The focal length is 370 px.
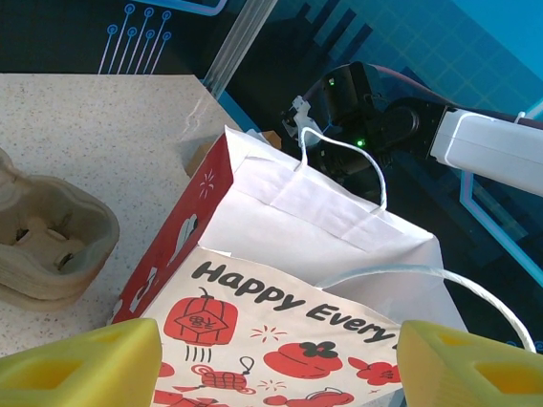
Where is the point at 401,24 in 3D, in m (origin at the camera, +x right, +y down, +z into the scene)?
(0.219, -0.302, 0.620)

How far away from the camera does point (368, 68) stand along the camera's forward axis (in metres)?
0.452

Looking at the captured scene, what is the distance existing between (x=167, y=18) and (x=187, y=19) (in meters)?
0.045

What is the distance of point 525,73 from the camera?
1.774ft

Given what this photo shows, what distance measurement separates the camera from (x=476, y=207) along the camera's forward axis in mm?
625

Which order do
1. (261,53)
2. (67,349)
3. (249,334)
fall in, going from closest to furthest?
(67,349)
(249,334)
(261,53)

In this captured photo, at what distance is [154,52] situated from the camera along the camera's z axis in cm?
68.7

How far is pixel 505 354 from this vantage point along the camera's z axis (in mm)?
70

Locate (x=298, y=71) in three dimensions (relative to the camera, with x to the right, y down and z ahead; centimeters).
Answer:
(5.5, -26.8, 75.0)

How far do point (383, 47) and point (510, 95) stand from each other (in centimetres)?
21.7

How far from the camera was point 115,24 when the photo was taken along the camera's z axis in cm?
58.6

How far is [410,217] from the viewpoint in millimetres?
694

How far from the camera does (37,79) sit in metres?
0.553

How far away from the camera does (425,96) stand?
62.6 centimetres

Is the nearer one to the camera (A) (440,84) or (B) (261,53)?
(A) (440,84)

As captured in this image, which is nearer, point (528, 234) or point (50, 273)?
point (50, 273)

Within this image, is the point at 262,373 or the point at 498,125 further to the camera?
the point at 498,125

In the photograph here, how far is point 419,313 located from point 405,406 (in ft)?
1.083

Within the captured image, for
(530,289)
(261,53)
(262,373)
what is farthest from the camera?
(261,53)

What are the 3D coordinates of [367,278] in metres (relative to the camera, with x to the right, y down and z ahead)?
(0.093, 0.073, 0.360)

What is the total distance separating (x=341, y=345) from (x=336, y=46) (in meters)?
0.596

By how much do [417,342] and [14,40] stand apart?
2.038ft

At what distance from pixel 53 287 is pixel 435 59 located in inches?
24.38
